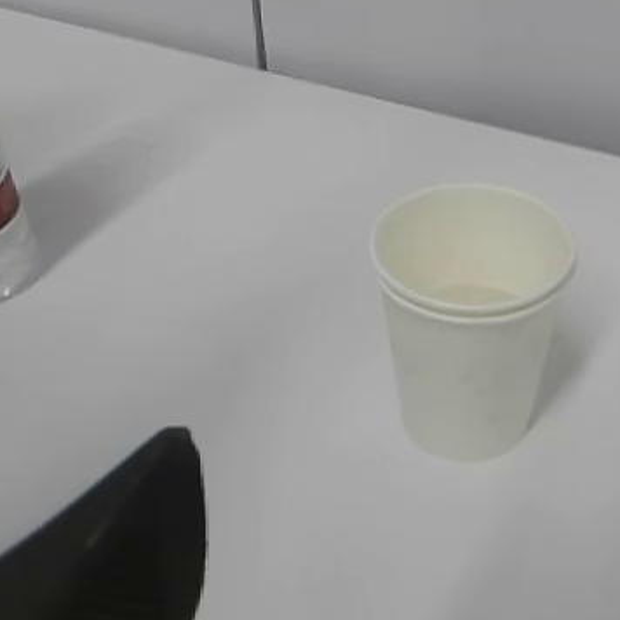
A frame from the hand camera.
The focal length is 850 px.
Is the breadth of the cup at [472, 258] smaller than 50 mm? No
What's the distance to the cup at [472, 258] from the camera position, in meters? 0.337 m
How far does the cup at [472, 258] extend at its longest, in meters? 0.104 m
